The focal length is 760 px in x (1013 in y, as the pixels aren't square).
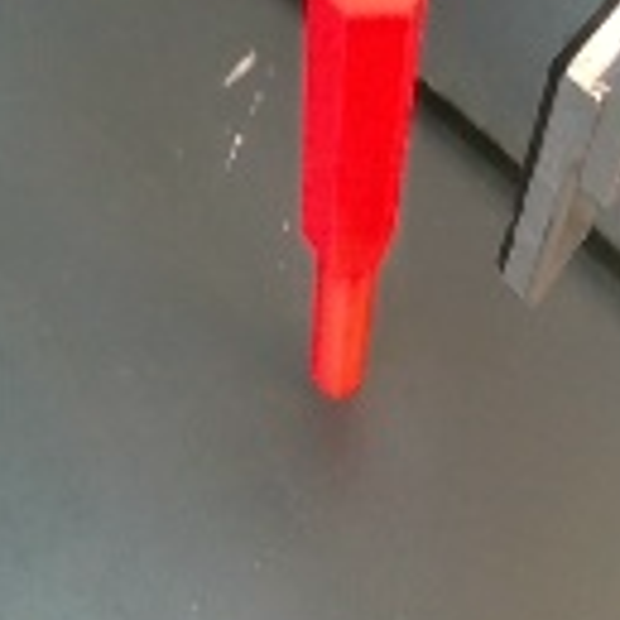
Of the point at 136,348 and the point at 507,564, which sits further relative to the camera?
the point at 136,348

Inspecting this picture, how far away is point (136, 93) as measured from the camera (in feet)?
0.862

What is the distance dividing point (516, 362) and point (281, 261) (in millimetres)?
73

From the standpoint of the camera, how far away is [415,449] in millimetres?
205

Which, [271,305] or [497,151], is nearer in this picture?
[271,305]

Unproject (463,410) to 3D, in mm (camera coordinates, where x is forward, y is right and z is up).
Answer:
(210, 43, -21)

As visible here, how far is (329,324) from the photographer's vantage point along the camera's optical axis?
18.8cm

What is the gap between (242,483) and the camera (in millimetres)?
199

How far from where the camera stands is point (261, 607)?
185mm

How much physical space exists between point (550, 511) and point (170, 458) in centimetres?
9.9

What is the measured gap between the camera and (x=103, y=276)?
0.746 feet

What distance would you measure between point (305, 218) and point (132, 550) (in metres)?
0.076

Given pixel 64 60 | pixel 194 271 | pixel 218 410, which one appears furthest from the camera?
pixel 64 60

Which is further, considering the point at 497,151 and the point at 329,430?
the point at 497,151

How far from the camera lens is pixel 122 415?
0.677ft

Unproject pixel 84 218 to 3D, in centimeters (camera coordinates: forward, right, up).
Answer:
(23.7, -7.1, 2.2)

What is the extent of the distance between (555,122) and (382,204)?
2.22 inches

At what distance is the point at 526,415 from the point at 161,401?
10.1 cm

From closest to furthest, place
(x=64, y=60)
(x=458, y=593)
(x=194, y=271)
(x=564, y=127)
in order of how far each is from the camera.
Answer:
(x=564, y=127), (x=458, y=593), (x=194, y=271), (x=64, y=60)

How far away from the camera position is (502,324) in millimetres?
224

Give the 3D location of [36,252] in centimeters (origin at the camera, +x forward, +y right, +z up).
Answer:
(23.1, -8.4, 1.3)

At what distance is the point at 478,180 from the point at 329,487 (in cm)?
9.8

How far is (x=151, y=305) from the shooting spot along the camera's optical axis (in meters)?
0.223
